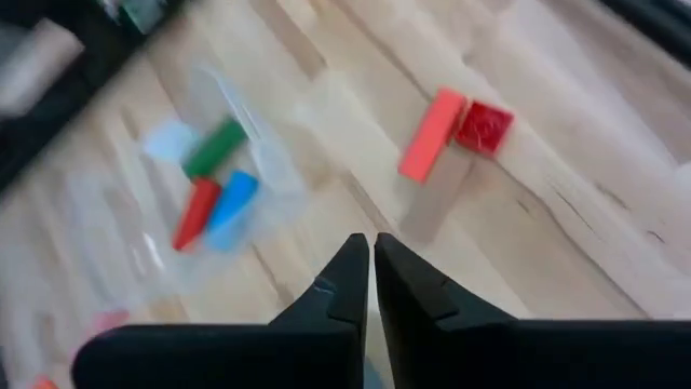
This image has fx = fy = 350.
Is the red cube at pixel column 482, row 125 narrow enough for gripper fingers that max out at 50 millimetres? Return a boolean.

true

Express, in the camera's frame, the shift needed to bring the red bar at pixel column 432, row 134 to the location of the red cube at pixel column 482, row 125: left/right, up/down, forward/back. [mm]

32 right, 3 up, 20 back

